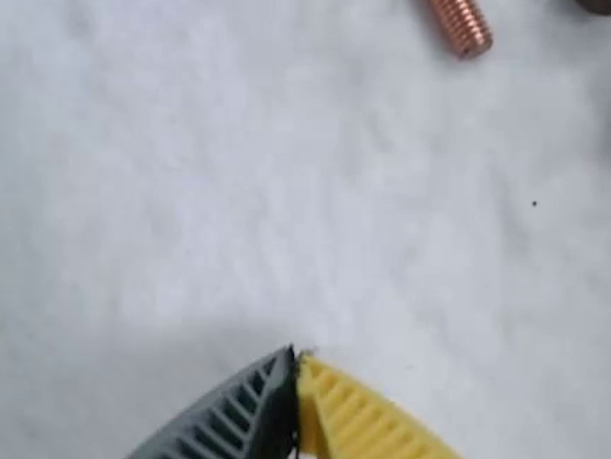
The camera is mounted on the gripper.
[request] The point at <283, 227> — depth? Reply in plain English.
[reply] The camera sees the point at <283, 227> at a depth of 14.9 cm.
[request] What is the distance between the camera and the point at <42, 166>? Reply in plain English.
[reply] The z-distance from the camera to the point at <42, 166> is 16.1 cm.
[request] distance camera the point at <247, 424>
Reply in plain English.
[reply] Along the camera's viewing axis, the point at <247, 424> is 10.3 cm out.
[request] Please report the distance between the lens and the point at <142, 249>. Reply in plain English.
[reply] The point at <142, 249> is at a depth of 15.3 cm.
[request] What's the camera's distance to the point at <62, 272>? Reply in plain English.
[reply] The point at <62, 272> has a depth from the camera of 15.5 cm.
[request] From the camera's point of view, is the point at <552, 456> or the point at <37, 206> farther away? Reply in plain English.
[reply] Looking at the point at <37, 206> and the point at <552, 456>, the one further back is the point at <37, 206>.
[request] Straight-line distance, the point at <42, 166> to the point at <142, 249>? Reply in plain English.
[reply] The point at <42, 166> and the point at <142, 249> sit about 3.3 cm from each other.
